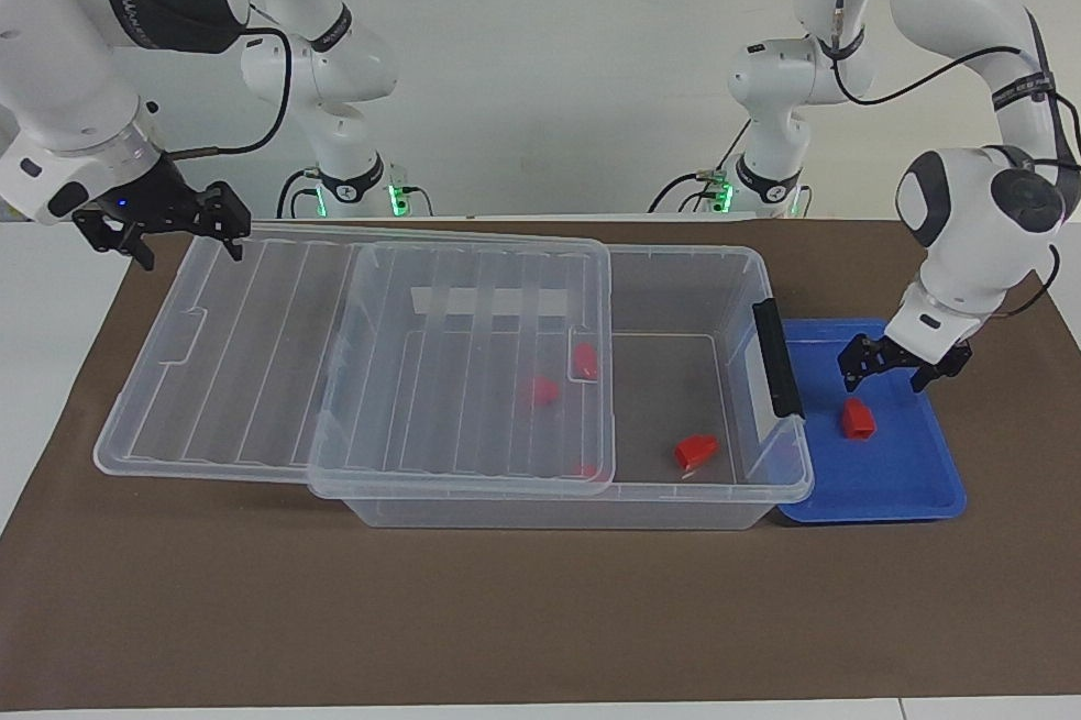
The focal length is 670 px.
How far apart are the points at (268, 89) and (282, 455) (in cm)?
66.8
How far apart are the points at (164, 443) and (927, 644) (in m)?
0.941
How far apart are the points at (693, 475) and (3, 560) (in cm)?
90.8
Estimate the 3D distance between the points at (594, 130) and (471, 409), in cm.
124.7
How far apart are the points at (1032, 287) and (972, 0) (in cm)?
66.2
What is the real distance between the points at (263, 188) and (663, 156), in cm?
114.6
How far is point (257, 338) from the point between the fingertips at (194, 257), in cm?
14.3
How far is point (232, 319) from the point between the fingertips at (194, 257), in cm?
15.2
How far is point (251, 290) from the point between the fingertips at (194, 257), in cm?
16.2
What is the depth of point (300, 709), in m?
0.774
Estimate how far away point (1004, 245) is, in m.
0.640
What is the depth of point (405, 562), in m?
0.877
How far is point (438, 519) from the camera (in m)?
0.909
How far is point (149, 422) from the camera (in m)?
0.777
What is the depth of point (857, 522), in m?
0.907
